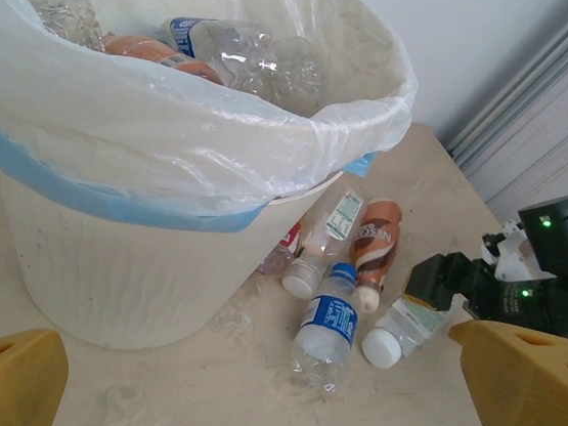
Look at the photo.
Question: Suppose a toy car drives from the brown coffee bottle located at (377, 246) straight to the photo's left side. Does it have to cross the middle of the photo?
[a] yes
[b] no
Answer: [a] yes

Question: From the camera's view, which way, right or left, would the brown coffee bottle located at (377, 246) need to slide to meet the gripper?
[a] left
[b] right
Answer: [a] left

Question: In a left-right flipped copy of this image, is the gripper to the right or left of the blue-labelled bottle located at (328, 328)?
[a] left
[b] right
Answer: [b] right

Question: If the next step is grabbing the blue-labelled bottle located at (328, 328), which way, left or right in the camera image, should the gripper head?
[a] left
[b] right
Answer: [b] right

